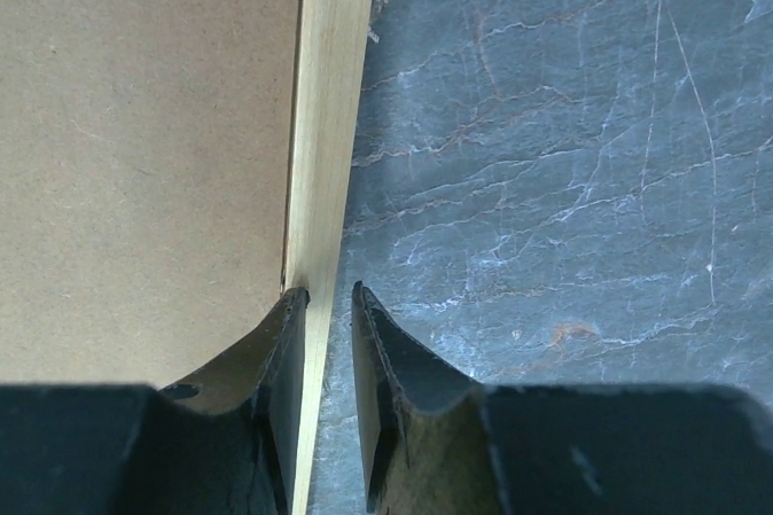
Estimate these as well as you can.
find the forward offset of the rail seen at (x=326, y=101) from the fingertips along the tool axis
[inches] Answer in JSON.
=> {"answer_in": 1.0}
